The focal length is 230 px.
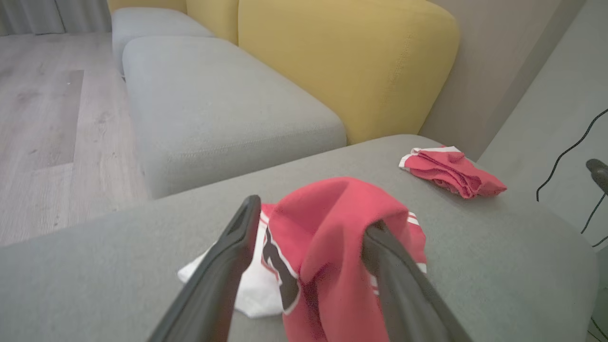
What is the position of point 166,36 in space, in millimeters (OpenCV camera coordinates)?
(-694, -730, 1137)

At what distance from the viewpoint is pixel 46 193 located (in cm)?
75.3

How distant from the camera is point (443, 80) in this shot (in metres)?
0.764

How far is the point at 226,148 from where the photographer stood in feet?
1.788

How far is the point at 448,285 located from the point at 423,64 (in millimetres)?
609

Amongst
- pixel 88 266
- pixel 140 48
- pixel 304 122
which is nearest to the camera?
pixel 88 266

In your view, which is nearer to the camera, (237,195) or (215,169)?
(237,195)

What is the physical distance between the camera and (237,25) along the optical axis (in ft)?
4.436

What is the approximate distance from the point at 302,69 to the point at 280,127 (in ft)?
1.429

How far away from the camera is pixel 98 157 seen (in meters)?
0.926

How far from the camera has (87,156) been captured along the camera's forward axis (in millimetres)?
919

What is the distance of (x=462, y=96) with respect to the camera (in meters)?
0.763

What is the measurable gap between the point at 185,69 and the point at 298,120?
0.473 metres

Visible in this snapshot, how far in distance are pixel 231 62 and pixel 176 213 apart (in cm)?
81.6

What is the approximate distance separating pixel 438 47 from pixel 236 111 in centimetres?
59.8

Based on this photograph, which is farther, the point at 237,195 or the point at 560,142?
the point at 560,142

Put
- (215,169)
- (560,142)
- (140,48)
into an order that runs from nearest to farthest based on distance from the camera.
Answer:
(215,169) → (560,142) → (140,48)

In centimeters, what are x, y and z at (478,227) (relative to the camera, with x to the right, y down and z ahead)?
(29.8, 7.9, 38.9)

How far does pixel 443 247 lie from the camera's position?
0.338 m

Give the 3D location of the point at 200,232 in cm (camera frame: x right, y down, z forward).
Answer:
(-13.6, 6.8, 30.5)

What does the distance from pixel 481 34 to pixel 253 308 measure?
36.53 inches

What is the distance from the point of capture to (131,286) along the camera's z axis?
23.9 centimetres

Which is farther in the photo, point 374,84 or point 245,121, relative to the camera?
point 374,84
